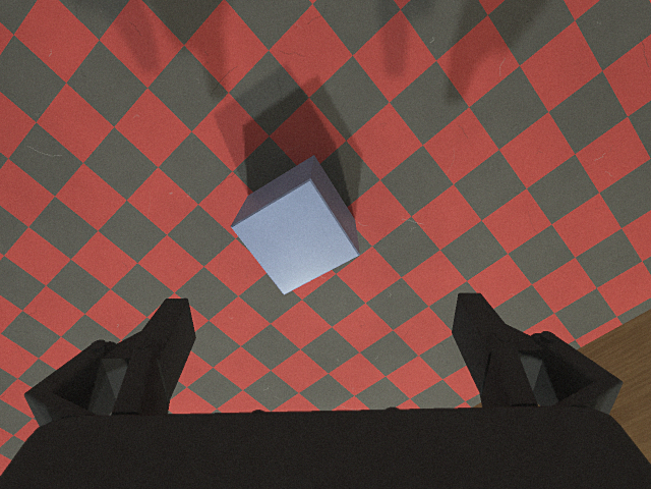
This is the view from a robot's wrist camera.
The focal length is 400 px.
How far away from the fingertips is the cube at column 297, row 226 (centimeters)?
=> 5.3
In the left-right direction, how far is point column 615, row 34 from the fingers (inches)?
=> 5.8 to the right
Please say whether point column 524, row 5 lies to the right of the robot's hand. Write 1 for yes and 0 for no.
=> 1
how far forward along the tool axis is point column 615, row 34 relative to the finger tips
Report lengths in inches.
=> 3.6
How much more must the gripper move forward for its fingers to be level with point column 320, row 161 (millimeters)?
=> 95
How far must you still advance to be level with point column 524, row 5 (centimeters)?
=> 9.4
